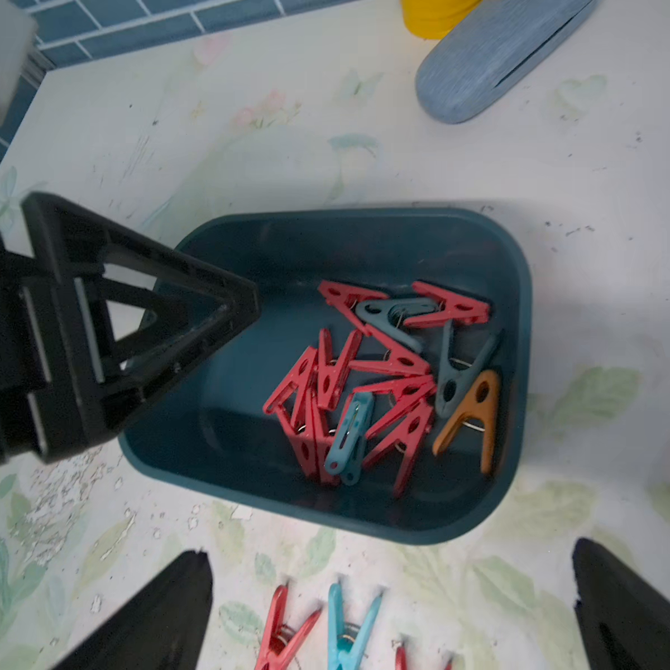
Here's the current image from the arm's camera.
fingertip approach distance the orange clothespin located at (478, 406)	0.12 metres
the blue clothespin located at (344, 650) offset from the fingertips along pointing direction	0.06 metres
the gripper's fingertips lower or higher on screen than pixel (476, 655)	Higher
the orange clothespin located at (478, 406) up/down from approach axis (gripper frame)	Down by 0.04 metres
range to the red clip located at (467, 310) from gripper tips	0.19 metres
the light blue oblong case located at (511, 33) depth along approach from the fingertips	0.29 metres
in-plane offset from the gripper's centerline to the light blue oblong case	Right by 0.10 metres, then up by 0.16 metres
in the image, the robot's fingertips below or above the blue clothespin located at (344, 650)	Above
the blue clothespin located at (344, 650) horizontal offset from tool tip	Left by 0.02 metres
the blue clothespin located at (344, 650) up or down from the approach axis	Down
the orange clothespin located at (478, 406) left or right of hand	Right
